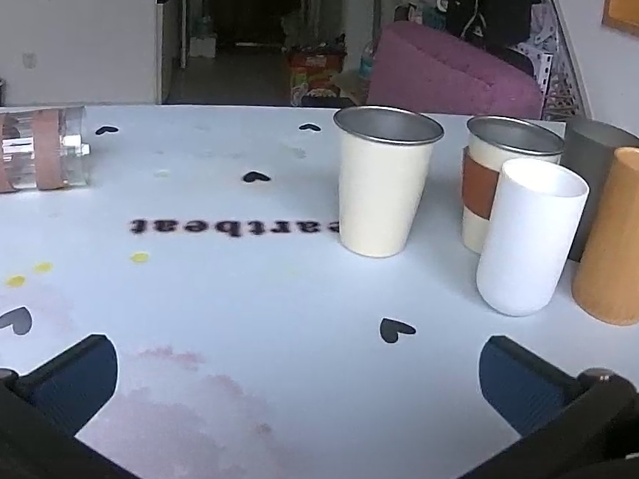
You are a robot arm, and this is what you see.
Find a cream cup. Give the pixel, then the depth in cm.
<385, 183>, 39.5 cm
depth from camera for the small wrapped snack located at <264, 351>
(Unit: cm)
This photo doesn't show any small wrapped snack.
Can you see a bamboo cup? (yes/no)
Yes.
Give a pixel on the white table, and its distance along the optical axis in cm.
<226, 323>, 34.9 cm
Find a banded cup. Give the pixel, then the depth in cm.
<480, 186>, 41.7 cm
